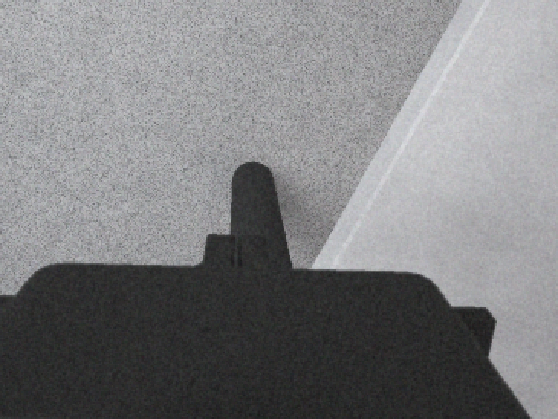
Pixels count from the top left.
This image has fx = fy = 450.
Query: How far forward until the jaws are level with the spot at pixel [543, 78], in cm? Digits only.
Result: 11.2
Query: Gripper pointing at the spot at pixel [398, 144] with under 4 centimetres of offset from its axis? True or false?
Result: False
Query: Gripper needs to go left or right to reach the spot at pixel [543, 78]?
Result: right
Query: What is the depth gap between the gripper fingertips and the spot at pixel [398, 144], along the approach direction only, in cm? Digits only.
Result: 11.7
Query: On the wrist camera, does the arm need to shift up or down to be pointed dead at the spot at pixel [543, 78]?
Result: up
